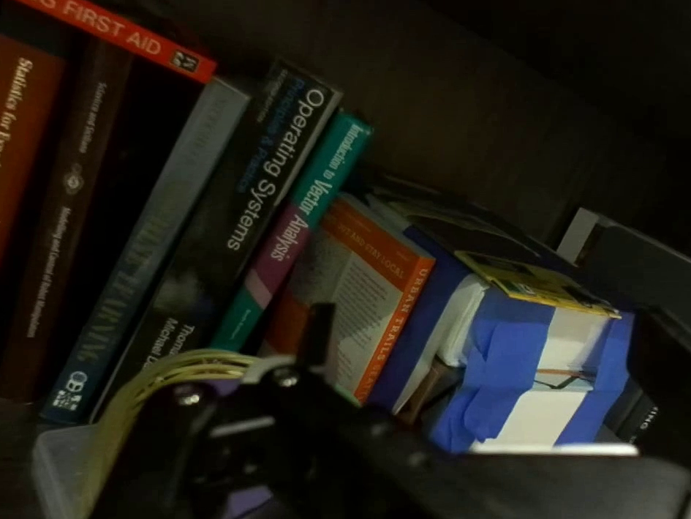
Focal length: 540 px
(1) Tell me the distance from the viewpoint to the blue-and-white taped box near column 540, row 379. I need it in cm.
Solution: 35.1 centimetres
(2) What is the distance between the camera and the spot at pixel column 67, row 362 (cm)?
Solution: 32.3 centimetres
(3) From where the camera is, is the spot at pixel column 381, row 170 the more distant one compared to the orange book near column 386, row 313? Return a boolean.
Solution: true
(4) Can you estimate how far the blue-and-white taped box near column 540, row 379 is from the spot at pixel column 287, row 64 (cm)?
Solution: 25.2 centimetres
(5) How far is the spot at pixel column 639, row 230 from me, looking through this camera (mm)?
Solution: 693 millimetres
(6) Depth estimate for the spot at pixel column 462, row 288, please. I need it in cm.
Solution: 30.3 centimetres
